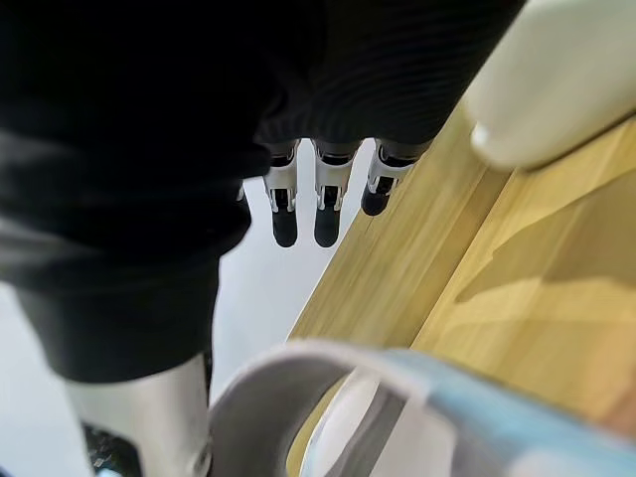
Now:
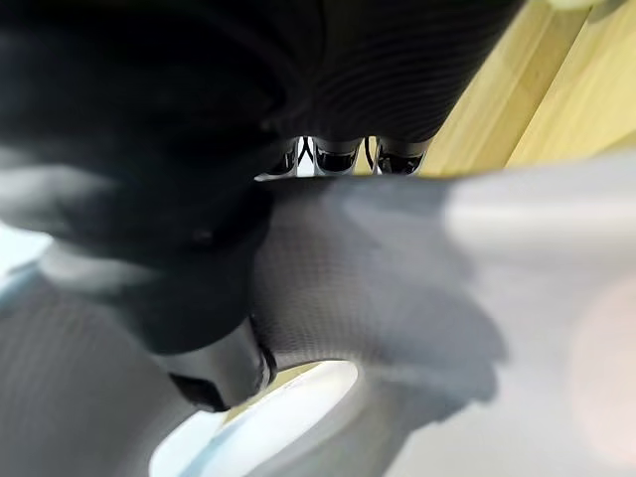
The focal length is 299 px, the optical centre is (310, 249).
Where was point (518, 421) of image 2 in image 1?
out of view
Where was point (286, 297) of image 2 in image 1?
[269, 407]
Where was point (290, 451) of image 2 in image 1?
out of view
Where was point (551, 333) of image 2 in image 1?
[447, 448]
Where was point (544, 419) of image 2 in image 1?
out of view
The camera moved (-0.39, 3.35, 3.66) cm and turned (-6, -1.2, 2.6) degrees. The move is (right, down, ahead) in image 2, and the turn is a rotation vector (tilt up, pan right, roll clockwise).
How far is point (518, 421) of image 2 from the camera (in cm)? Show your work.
Same point in image 1: out of view, so can't triangulate
Estimated depth: about 6.7 cm
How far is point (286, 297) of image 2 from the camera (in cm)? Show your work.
Same point in image 1: (269, 407)
Lens distortion: small
With the camera's turn undone = (269, 407) rotated by (6, 1.2, -2.6) degrees = (283, 370)
Disparity in y = 370 - 297 = 73 px
Pixels from centre = 370 - 249 = 121 px
Depth = (focal length * move down - pixels from centre * move ahead) / disparity = (299 * 3.35 - 121 * 3.66) / 73 = (1001.65 - 442.86) / 73 = 558.79 / 73 = 7.7 cm
